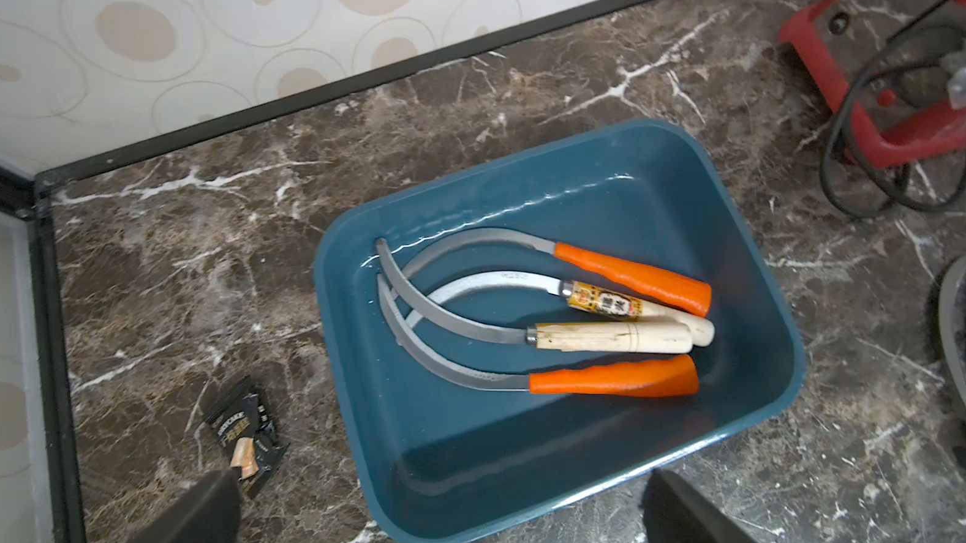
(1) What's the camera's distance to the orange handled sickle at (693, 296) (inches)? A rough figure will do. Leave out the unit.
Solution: 15
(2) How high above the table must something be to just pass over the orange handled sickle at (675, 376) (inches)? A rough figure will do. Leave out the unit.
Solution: 1
